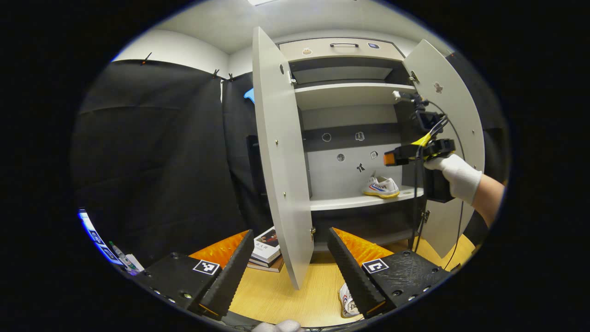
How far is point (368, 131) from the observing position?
1.923ft

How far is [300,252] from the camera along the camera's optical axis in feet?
0.955

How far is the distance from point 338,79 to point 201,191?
0.988m

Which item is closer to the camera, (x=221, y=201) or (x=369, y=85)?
(x=369, y=85)

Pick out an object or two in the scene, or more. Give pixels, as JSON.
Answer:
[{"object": "drawer", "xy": [343, 48]}, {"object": "screen", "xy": [97, 239]}]

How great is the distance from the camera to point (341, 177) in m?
0.641

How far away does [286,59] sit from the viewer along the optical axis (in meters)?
0.388

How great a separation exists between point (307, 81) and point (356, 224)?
785 millimetres

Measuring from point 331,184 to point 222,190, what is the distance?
64.8 centimetres

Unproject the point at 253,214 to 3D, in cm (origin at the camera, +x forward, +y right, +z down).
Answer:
(89.3, -27.0, 34.3)

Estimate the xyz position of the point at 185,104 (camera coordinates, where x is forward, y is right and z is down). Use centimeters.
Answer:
(59.6, -62.6, -41.6)

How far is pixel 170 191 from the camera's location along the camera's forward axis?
528 millimetres

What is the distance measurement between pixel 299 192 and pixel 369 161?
43.6cm

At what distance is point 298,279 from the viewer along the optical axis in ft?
0.830

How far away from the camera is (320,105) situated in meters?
0.561

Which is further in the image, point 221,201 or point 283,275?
point 221,201

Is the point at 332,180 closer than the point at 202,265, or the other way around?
the point at 202,265

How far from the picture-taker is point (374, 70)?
454 mm
